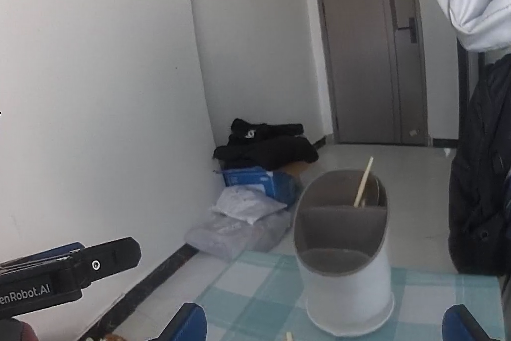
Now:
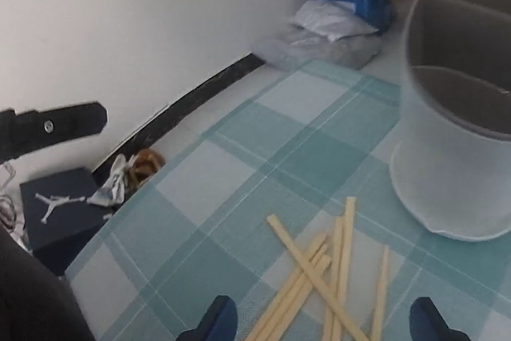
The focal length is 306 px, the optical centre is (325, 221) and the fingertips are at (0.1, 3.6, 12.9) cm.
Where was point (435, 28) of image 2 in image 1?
[309, 227]
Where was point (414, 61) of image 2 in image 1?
[300, 250]
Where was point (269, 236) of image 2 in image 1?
out of view
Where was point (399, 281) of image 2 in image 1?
out of view
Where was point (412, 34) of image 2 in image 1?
[297, 234]
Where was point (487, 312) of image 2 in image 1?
out of view
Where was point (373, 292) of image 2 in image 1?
out of view
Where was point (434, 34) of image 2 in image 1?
[309, 230]
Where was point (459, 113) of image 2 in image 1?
[328, 270]
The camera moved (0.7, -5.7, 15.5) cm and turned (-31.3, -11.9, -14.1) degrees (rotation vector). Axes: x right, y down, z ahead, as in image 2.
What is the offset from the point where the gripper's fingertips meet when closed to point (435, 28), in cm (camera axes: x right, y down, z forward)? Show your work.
Match in image 1: (309, 227)
Lens distortion: too large to triangulate
Depth ≈ 14.9 cm
Right of the camera ≈ 6.6 cm
Down from the camera ≈ -11.5 cm
From the fingertips = (right, down, depth) − fingertips = (6.6, -11.5, 14.9) − (0.1, 3.6, 12.9) = (6.5, -15.1, 2.0) cm
Would closing now pinch that exact spot? no
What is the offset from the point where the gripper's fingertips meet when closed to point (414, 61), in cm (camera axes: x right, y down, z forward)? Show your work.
Match in image 1: (300, 250)
Lens distortion: too large to triangulate
Depth ≈ 14.3 cm
Right of the camera ≈ 4.7 cm
Down from the camera ≈ -8.5 cm
From the fingertips = (right, down, depth) − fingertips = (4.7, -8.5, 14.3) − (0.1, 3.6, 12.9) = (4.6, -12.1, 1.4) cm
Would closing now pinch that exact spot? no
